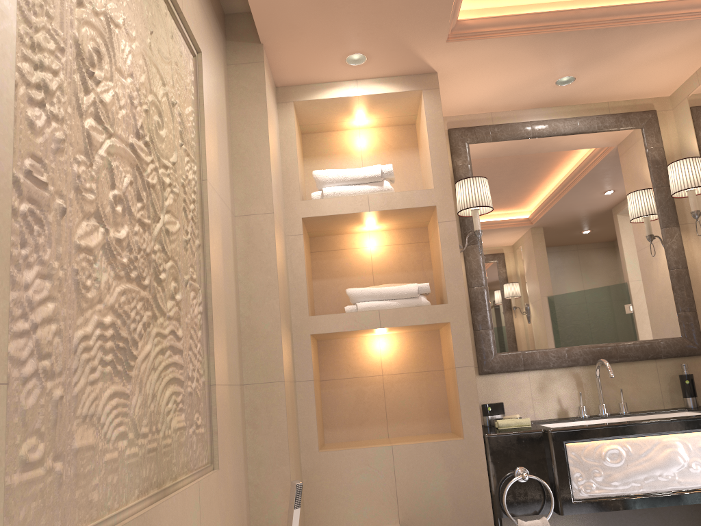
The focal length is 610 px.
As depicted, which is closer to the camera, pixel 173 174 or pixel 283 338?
pixel 173 174

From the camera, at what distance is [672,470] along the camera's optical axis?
245 centimetres

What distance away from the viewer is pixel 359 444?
8.76 ft

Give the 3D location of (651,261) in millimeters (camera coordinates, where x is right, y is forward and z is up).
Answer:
(1549, 3125, 5)

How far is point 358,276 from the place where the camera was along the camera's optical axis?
3042mm

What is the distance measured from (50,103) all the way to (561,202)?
2.73 meters

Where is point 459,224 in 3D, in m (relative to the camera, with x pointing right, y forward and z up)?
(0.57, 3.21, 0.20)

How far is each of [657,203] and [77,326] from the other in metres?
3.02

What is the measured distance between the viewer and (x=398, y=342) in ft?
9.75

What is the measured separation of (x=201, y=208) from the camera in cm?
189

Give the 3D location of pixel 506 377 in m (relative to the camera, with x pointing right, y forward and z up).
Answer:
(0.78, 3.05, -0.58)

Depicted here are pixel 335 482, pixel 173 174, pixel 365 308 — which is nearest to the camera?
pixel 173 174

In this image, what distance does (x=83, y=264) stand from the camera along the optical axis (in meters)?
1.05

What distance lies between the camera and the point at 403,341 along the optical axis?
117 inches

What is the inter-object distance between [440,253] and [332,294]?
2.02 ft

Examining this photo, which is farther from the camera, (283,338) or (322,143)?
(322,143)

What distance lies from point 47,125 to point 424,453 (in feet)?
6.56

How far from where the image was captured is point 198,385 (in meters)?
1.71

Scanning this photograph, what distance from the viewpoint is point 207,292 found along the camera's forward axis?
1855 mm

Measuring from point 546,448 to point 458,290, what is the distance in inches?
29.2

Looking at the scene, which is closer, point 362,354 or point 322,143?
point 362,354

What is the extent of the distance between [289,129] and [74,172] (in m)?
1.83

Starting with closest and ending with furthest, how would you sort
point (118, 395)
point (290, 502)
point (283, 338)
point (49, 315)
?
point (49, 315)
point (118, 395)
point (290, 502)
point (283, 338)
